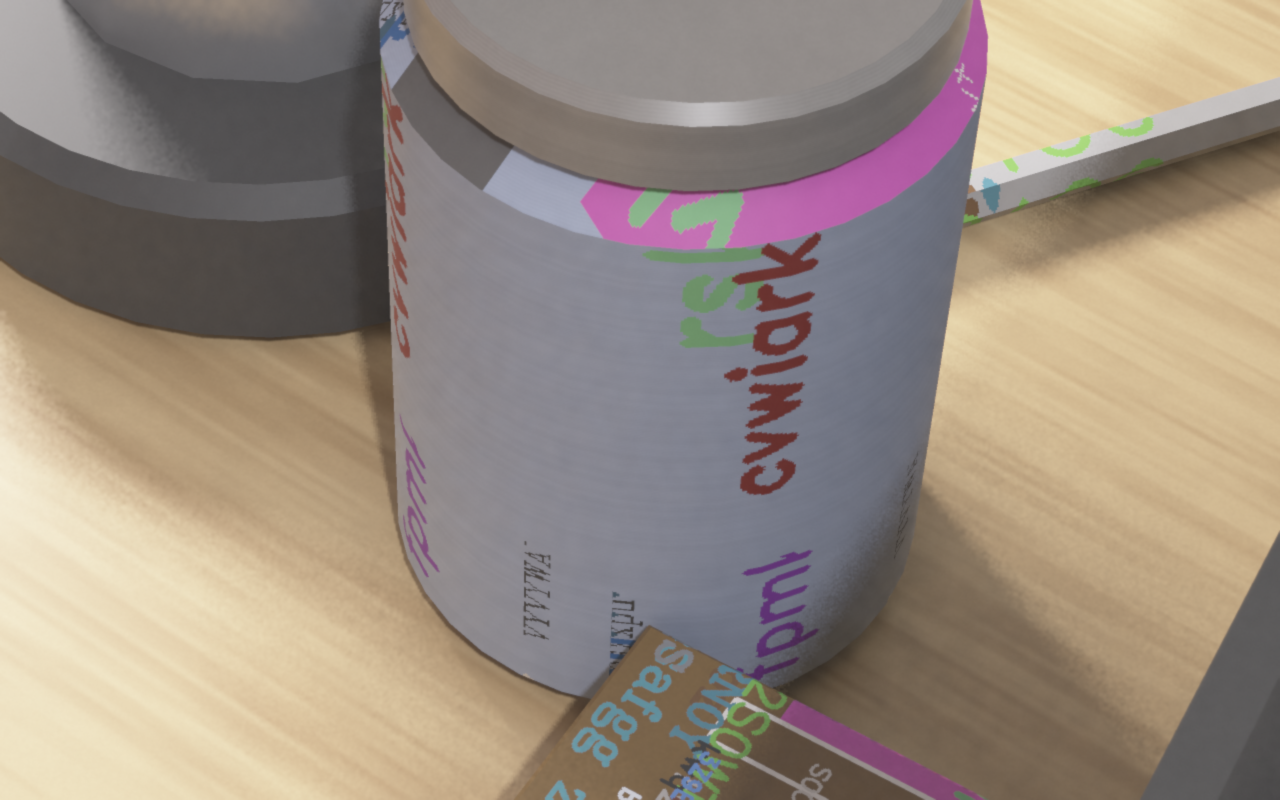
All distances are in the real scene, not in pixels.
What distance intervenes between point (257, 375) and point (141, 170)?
4.0cm

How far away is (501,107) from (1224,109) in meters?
0.20

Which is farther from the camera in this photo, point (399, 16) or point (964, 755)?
point (964, 755)

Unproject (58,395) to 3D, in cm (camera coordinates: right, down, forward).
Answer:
(-9.3, -0.1, 51.6)

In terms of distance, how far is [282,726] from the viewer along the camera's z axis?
0.48m

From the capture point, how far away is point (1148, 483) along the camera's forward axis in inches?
20.13

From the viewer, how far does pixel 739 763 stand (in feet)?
1.44

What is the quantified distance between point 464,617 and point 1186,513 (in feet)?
0.38

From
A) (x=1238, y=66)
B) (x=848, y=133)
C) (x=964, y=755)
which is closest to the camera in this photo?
(x=848, y=133)

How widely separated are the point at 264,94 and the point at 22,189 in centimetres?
4.1

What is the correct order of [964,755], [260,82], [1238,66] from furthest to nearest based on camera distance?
[1238,66], [260,82], [964,755]

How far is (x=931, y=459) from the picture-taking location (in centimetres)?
51.3

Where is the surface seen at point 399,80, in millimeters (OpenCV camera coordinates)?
(-31, -41, 414)

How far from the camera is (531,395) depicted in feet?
1.40

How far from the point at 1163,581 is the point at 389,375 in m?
0.13

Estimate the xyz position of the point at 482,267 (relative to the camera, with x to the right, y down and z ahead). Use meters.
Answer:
(-0.020, -0.017, 0.414)

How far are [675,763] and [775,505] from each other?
0.123ft

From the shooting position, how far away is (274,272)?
508 mm

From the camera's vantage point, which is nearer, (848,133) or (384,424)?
(848,133)

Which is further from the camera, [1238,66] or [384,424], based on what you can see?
[1238,66]

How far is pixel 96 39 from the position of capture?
518 mm

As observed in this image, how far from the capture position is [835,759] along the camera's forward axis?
1.444ft

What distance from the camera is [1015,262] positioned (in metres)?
0.54
